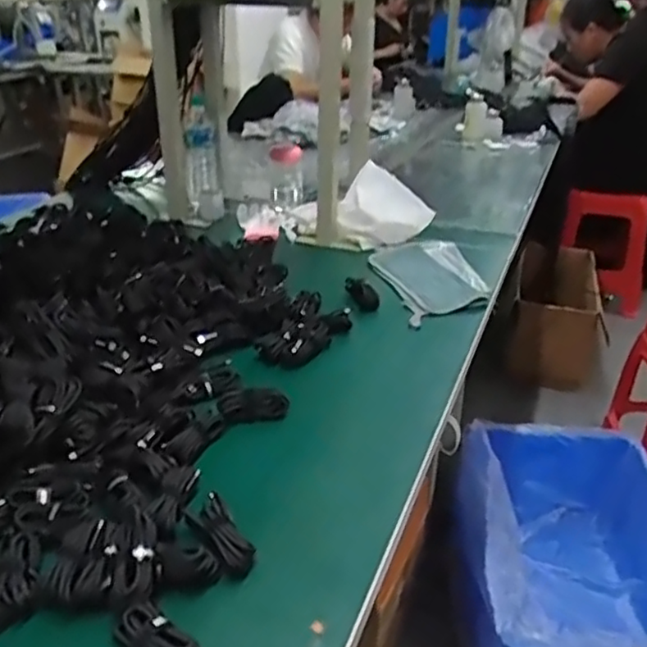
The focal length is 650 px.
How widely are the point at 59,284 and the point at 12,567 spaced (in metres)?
0.40

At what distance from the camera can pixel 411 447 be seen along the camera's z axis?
0.72 meters

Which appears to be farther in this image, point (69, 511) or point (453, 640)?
point (453, 640)

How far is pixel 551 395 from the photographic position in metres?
2.29

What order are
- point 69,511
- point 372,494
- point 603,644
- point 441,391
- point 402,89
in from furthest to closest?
point 402,89
point 603,644
point 441,391
point 372,494
point 69,511

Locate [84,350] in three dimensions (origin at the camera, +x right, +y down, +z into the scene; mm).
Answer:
(-267, 30, 731)

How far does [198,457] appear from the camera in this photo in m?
0.68

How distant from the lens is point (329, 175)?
1.18 metres

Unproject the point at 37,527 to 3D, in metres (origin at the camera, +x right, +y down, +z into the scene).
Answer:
(-0.256, 0.183, 0.587)

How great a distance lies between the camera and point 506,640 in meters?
1.06

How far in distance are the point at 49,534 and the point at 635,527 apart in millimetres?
1372

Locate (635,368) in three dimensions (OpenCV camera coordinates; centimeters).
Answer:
(83.8, 12.1, 175.3)

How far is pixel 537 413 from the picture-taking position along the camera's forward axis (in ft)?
7.68

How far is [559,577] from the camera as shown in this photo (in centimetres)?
146.5

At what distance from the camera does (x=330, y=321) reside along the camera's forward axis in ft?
2.98

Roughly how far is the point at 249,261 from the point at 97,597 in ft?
2.27

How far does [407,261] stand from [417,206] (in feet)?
0.47

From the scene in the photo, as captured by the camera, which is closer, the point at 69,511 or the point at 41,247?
the point at 69,511

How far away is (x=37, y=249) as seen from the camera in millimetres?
868

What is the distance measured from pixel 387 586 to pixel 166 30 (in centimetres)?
110.2

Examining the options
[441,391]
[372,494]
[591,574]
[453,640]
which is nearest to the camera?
[372,494]

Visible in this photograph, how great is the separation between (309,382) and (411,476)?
22.1 cm

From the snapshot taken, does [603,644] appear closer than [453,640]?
Yes
